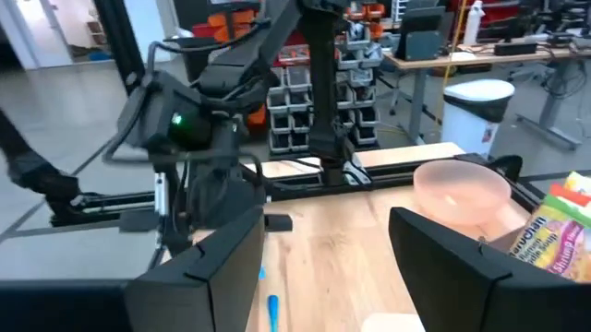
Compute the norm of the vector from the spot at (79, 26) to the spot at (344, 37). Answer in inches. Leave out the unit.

192.5

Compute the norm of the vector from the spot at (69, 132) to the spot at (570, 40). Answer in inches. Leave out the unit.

184.0

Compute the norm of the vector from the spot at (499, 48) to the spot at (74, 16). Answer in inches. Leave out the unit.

228.0

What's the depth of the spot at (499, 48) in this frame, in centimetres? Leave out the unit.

210.8

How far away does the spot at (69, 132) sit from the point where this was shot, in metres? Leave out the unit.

3.282

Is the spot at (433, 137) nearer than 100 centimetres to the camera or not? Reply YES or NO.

NO

